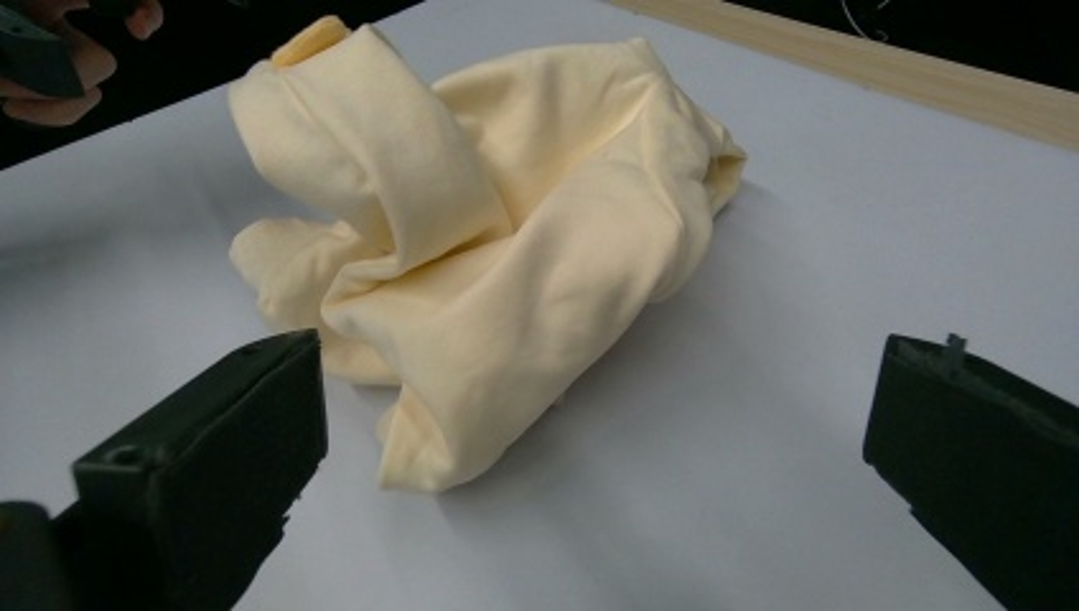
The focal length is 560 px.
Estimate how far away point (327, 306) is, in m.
0.20
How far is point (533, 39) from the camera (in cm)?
44.7
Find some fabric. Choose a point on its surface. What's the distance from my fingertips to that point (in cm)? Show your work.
Where the fingertips would meet: at (582, 337), depth ≈ 11.2 cm
Fabric: at (522, 184), depth ≈ 20.2 cm
Forward = object depth − fingertip depth = 20.2 − 11.2 = 9.0 cm
Right of the fingertips ≈ -1.5 cm
Down from the fingertips ≈ -5.0 cm
Distance = √(forward² + right² + down²) = √(9.0² + (-1.5)² + (-5.0)²) = 10.4 cm
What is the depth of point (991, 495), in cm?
6.8
